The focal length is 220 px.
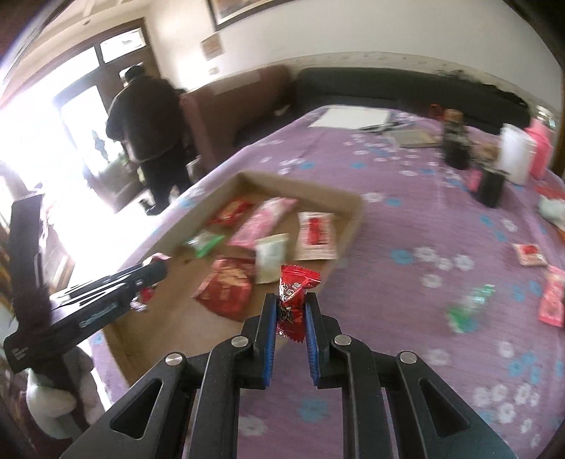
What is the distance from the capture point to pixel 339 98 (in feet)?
4.082

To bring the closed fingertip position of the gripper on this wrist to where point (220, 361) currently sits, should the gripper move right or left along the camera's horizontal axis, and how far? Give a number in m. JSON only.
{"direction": "left", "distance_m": 0.025}

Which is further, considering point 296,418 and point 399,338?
point 399,338

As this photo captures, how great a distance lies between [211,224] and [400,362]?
0.943ft

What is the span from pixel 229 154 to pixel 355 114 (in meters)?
1.069

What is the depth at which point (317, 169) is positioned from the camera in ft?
1.140

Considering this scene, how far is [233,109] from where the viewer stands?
1202mm

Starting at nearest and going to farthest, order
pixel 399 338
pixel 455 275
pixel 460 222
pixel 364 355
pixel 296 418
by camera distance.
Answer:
pixel 364 355 → pixel 296 418 → pixel 399 338 → pixel 455 275 → pixel 460 222

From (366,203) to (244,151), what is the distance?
0.303 meters

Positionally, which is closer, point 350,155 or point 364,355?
point 364,355

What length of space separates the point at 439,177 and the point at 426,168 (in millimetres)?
34

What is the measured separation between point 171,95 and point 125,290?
145.4 cm

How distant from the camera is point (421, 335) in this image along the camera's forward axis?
152 mm

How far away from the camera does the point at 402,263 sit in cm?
20.4

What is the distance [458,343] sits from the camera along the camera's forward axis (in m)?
0.134

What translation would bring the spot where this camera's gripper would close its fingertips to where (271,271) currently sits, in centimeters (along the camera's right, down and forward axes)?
(-1.8, -0.8, 8.1)

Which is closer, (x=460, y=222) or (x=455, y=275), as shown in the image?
(x=455, y=275)

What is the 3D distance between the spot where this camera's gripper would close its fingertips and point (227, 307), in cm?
9.0

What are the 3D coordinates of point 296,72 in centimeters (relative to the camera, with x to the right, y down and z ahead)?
(6.7, -147.3, 146.1)

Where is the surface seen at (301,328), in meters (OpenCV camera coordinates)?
(0.007, 0.046, 0.110)

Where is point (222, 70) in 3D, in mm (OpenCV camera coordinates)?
(-732, -1912, 1763)

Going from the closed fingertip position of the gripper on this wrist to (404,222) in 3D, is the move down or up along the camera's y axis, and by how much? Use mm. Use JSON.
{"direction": "up", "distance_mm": 61}

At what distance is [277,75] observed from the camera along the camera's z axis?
136.0 centimetres

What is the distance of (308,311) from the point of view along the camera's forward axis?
0.335 feet

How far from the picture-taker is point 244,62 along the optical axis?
1.589 metres

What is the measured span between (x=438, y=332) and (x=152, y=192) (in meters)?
1.720

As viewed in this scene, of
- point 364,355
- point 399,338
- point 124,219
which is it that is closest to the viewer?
point 364,355
